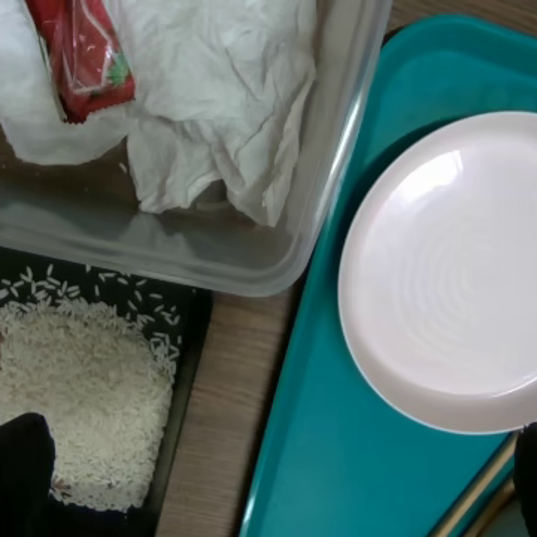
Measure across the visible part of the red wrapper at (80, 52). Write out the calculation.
Actual size ≈ 3.3 cm
Edge pixels: (48, 63), (119, 40)
Size in the image = √((119 − 48)² + (63 − 40)²) = 75 px
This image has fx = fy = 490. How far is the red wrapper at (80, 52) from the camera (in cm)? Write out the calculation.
Distance from the camera = focal length × actual size / size in the image = 490 × 3.3 / 75 = 21.6 cm
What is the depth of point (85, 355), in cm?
27.6
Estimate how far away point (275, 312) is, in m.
0.29
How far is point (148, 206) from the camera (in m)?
0.25
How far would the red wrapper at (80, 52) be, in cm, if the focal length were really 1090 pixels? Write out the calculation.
Distance from the camera = focal length × actual size / size in the image = 1090 × 3.3 / 75 = 48.0 cm
